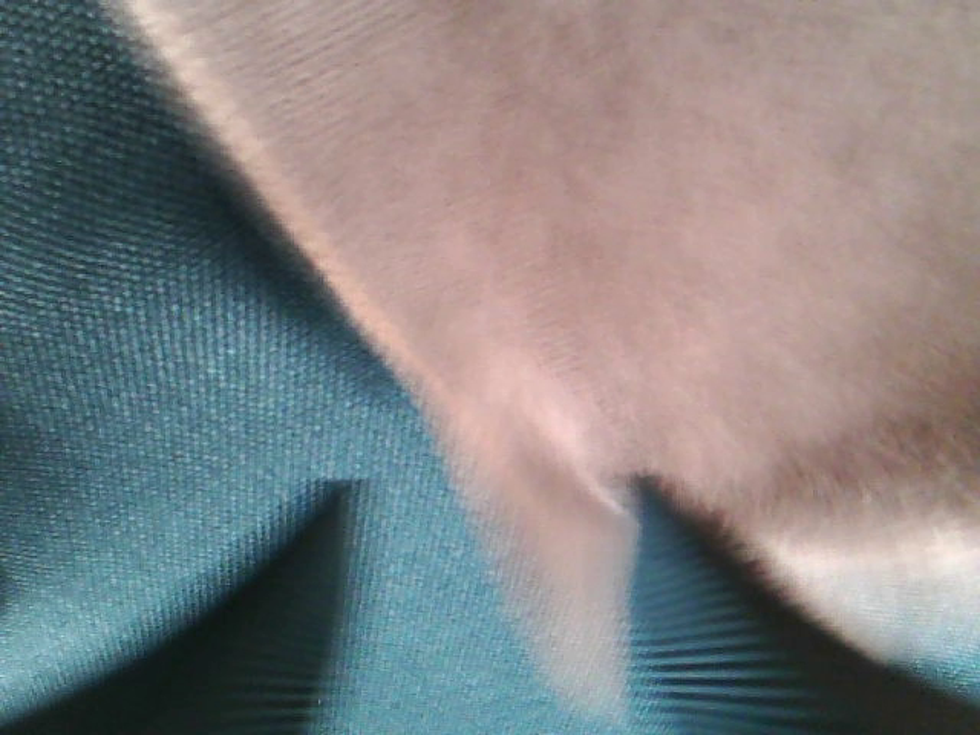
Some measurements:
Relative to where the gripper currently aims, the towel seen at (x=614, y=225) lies 0.022 m to the right and 0.044 m up.
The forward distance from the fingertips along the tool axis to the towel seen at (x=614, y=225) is 0.024 m.
